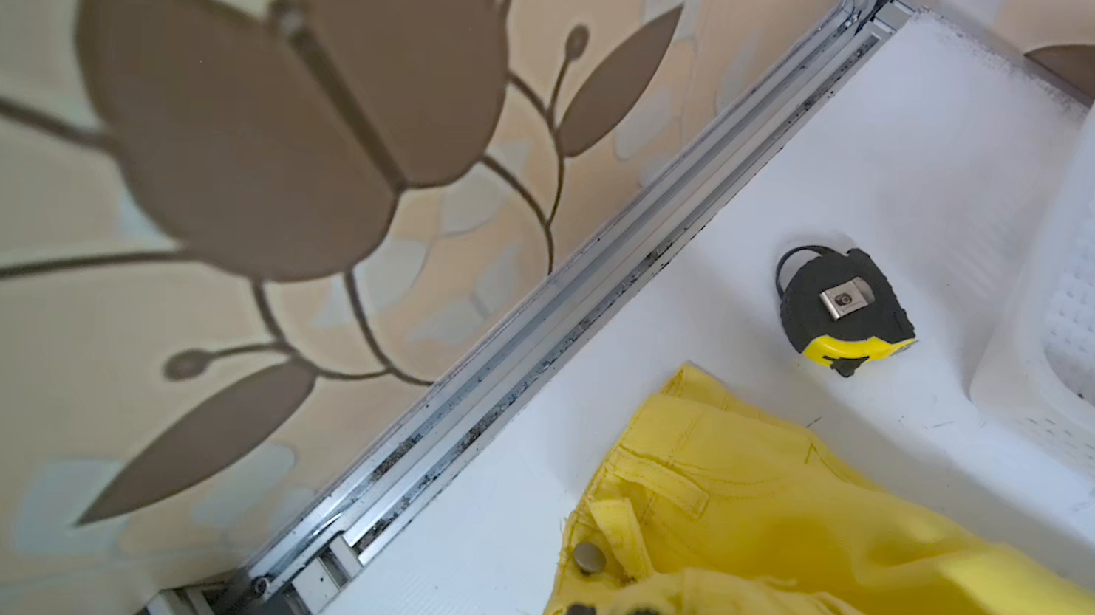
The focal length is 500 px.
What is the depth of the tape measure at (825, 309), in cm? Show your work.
Physical size ≈ 7.1 cm
Endpoints: (785, 330), (886, 278)
Size in pixels = √((886 − 785)² + (330 − 278)²) = 114 px
Distance from the camera = focal length × physical size / size in pixels = 500 × 7.1 / 114 = 31.1 cm
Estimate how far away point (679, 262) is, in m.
0.362
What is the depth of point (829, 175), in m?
0.381
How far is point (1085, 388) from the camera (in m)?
0.324
